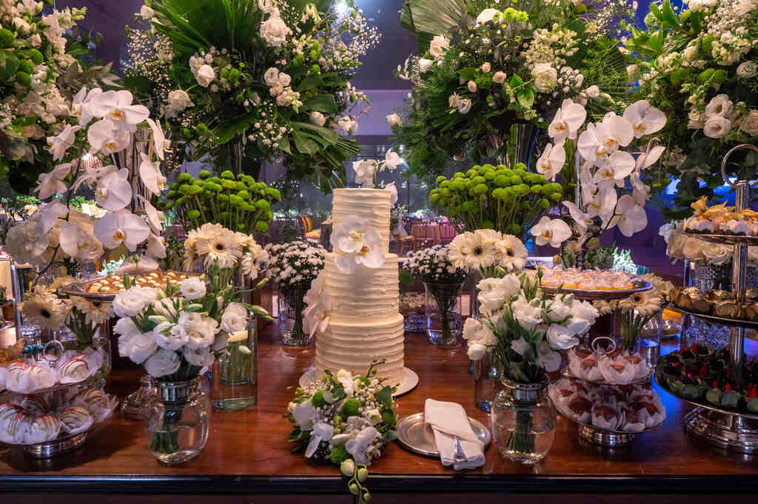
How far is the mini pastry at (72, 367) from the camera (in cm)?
100.7
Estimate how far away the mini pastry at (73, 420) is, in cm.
100.2
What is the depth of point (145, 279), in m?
1.115
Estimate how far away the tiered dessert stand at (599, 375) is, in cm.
107.9
